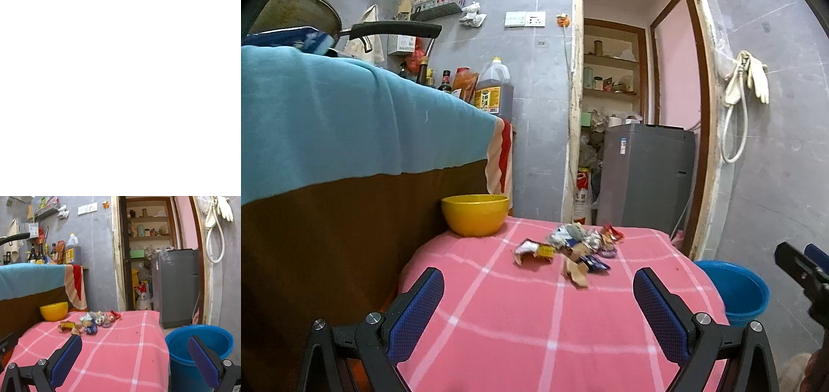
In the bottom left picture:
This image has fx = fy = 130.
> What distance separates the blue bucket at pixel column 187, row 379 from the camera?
28.3 cm
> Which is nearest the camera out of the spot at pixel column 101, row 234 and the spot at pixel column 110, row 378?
The spot at pixel column 110, row 378
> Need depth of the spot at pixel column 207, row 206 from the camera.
56.6 cm
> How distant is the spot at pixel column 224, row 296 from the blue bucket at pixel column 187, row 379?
75.2 cm
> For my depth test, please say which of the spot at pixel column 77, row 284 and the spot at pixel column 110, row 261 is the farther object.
The spot at pixel column 110, row 261
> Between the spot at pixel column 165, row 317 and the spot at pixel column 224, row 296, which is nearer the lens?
The spot at pixel column 224, row 296
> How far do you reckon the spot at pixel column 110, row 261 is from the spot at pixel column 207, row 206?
82.2 cm
